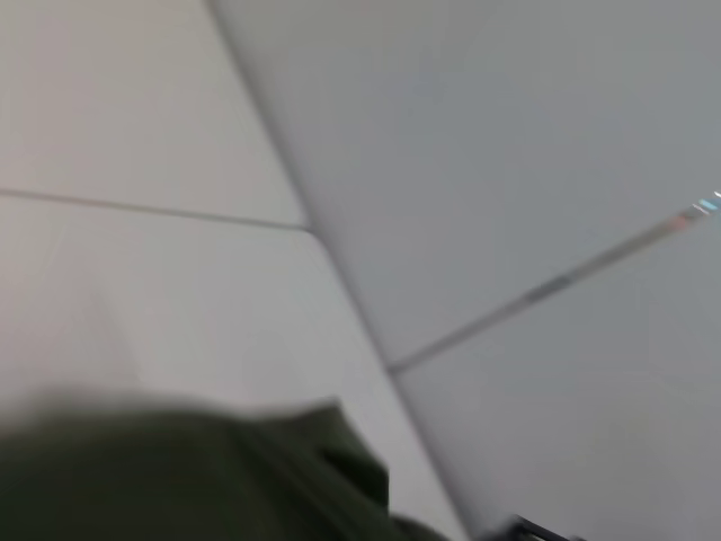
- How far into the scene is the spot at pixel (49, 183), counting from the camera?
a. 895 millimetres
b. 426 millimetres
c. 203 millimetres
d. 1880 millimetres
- b. 426 millimetres
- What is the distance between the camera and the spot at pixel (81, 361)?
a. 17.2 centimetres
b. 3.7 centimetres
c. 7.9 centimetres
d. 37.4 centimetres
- d. 37.4 centimetres
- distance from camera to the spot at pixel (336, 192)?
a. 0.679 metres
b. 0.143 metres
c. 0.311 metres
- a. 0.679 metres
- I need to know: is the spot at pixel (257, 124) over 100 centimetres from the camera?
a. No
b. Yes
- a. No
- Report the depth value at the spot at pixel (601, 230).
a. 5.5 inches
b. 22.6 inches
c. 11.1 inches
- b. 22.6 inches
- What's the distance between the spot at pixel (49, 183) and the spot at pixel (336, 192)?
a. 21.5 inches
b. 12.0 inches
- b. 12.0 inches
